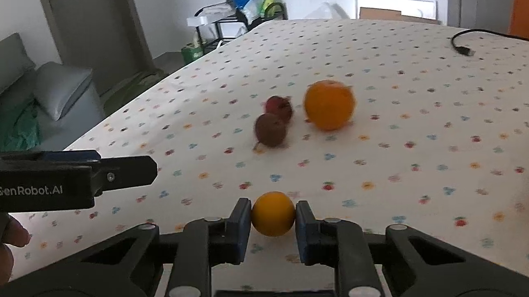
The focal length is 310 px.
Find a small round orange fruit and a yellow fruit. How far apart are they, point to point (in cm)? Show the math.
Small round orange fruit: pixel (329, 100), depth ≈ 23.1 cm
Yellow fruit: pixel (274, 212), depth ≈ 12.9 cm
Gap in the image plane ≈ 7.2 cm
Depth gap = 23.1 - 12.9 = 10.2 cm
Total distance = sqrt(gap in the image plane^2 + depth gap^2) = sqrt(7.2^2 + 10.2^2) = 12.5 cm
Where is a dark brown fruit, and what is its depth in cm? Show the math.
Position in the image: (270, 127)
Edges: (270, 113), (270, 147)
Apparent size = 147 - 113 = 34 px
Real size ≈ 2.6 cm
Depth = focal length * real size / apparent size = 310 * 2.6 / 34 = 23.7 cm
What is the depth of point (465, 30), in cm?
37.1
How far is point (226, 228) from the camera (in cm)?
10.1
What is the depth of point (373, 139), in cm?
22.8
